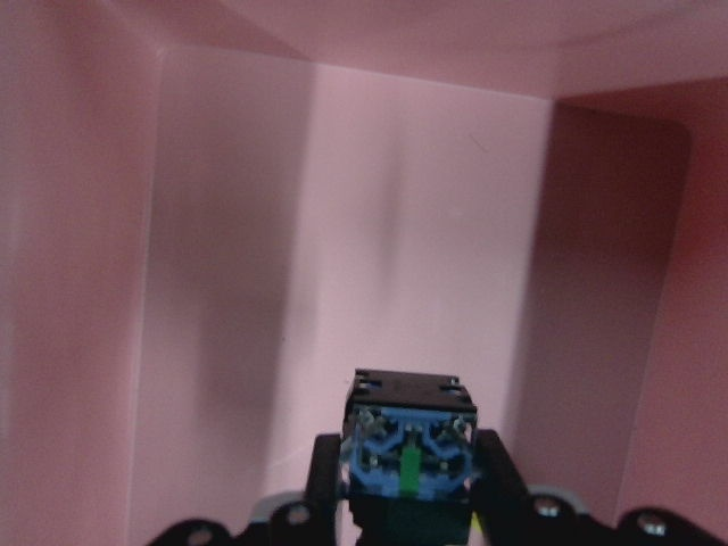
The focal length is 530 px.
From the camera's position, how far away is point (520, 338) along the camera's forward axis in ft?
0.751

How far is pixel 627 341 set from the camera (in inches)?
9.15

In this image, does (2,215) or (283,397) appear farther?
(283,397)

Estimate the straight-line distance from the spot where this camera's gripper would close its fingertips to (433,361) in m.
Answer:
0.073

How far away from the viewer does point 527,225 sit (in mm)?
223

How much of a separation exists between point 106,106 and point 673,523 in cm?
18.8

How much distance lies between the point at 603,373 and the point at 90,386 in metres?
0.207

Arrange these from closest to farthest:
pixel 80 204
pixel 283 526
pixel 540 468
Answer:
pixel 283 526
pixel 80 204
pixel 540 468

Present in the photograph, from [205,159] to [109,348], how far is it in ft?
0.265

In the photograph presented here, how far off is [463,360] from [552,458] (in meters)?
0.062

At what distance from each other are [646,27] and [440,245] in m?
0.106

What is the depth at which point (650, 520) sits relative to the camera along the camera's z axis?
103mm

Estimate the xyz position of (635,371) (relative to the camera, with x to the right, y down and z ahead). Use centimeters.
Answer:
(12.0, 4.3, 23.4)

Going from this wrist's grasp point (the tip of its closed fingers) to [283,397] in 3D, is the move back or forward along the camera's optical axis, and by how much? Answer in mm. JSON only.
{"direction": "forward", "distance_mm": 65}

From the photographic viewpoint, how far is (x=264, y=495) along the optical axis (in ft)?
0.754

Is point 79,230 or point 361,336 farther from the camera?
point 361,336

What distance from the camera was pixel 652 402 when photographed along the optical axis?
231mm

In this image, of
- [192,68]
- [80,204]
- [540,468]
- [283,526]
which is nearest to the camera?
[283,526]

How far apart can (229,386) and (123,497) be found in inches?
2.53

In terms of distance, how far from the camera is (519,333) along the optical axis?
0.751 feet

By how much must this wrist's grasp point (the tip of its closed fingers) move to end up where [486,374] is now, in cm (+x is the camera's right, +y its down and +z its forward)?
(4.0, -1.4, 7.0)

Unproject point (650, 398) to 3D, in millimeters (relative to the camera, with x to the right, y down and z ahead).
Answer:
(126, 55, 233)

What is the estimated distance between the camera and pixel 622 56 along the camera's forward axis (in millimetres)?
164

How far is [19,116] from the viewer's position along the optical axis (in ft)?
0.410

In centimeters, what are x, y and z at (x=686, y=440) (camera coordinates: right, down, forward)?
(12.8, 6.6, 21.0)

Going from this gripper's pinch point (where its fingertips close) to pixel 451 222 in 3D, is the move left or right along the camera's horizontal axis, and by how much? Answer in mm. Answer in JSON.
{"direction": "right", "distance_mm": 24}
